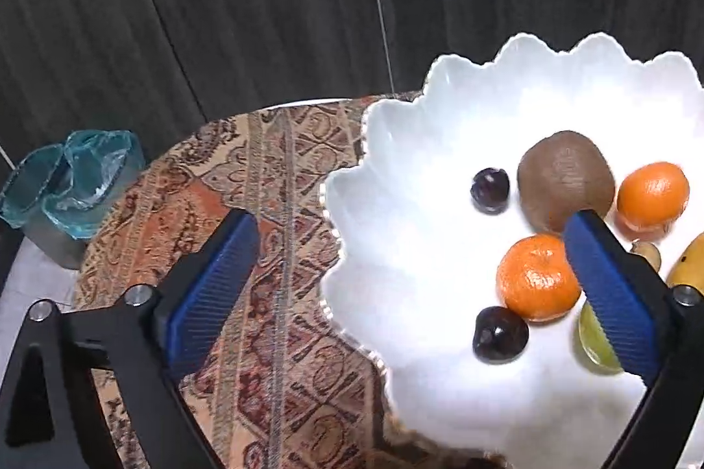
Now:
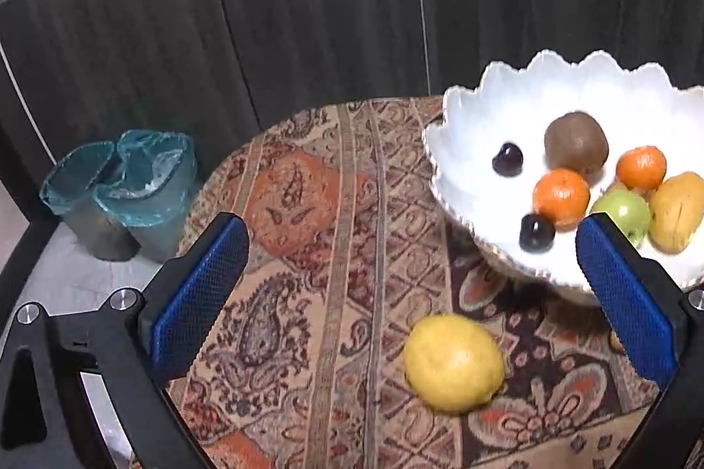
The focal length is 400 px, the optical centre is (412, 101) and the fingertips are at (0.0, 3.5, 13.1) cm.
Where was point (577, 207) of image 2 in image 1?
[562, 300]
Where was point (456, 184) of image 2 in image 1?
[375, 259]
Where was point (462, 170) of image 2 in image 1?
[395, 228]
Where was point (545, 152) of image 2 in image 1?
[520, 196]
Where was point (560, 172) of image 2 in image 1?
[541, 240]
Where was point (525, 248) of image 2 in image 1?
[483, 358]
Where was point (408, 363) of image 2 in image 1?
out of view
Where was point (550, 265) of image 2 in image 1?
[515, 391]
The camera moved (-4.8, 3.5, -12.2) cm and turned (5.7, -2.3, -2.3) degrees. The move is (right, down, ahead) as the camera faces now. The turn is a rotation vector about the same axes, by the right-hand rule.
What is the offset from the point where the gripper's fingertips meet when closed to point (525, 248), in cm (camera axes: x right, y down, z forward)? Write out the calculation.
Match in image 1: (483, 358)
Lens distortion: too large to triangulate
Estimated depth ≈ 26.9 cm
Right of the camera ≈ 8.3 cm
Down from the camera ≈ 10.6 cm
Offset = (right, down, depth) - fingertips = (8.3, 10.6, 26.9) - (0.0, 3.5, 13.1) = (8.3, 7.1, 13.8) cm
Would closing now pinch that exact spot? no
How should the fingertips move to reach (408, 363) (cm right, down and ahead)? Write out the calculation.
Match in image 1: out of view, so can't triangulate
Estimated depth ≈ 18.3 cm
Right of the camera ≈ -0.2 cm
Down from the camera ≈ 14.2 cm
Offset = (right, down, depth) - fingertips = (-0.2, 14.2, 18.3) - (0.0, 3.5, 13.1) = (-0.2, 10.7, 5.2) cm
Would closing now pinch that exact spot? no
